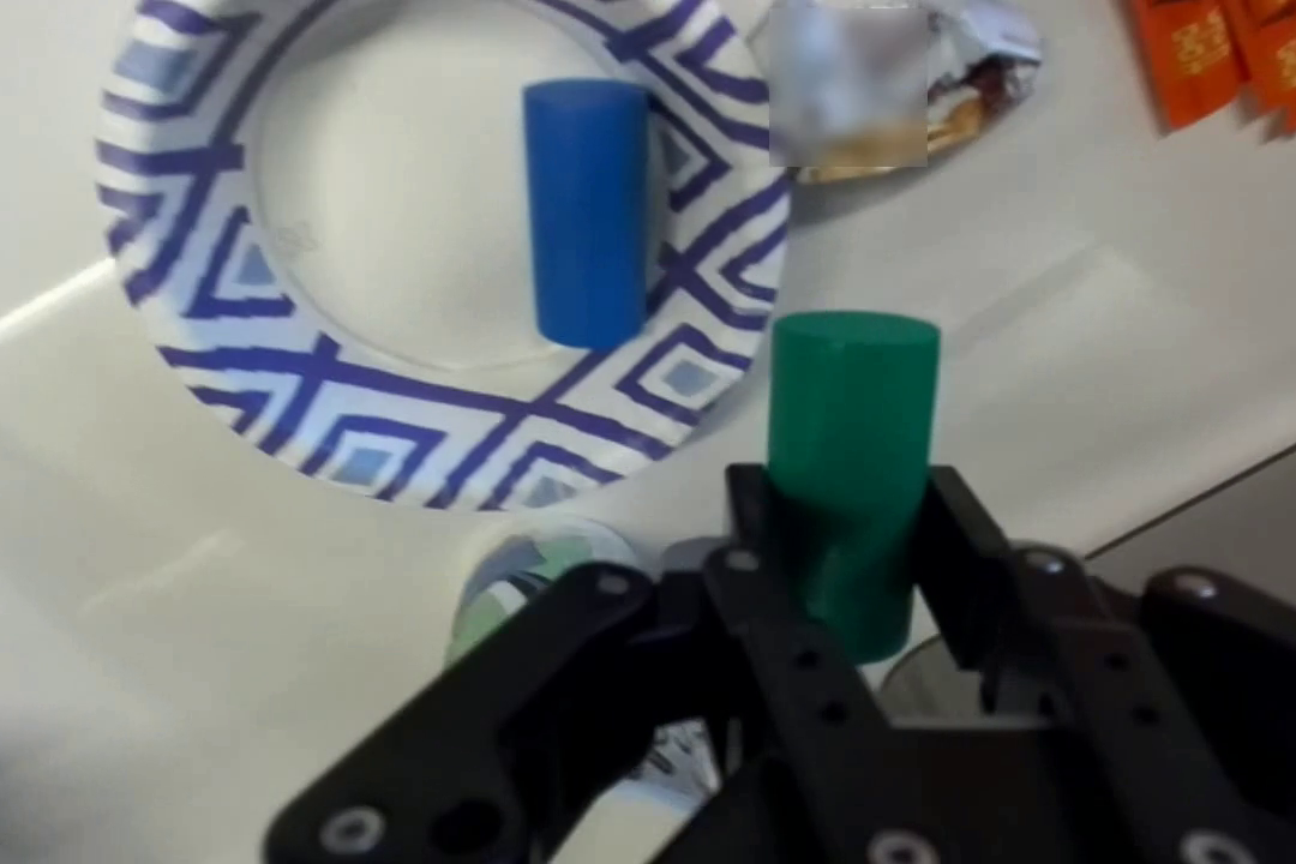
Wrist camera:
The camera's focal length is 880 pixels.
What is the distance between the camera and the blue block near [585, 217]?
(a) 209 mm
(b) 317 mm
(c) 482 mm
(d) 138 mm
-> a
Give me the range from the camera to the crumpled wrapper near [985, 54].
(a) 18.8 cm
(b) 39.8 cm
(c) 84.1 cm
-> a
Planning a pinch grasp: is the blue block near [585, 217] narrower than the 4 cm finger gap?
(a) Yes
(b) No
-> a
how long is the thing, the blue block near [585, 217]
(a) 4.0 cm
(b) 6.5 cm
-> b
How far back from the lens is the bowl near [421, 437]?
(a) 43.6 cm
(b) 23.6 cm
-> b
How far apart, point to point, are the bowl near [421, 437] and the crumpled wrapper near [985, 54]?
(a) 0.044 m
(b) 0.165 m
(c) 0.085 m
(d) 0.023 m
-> b
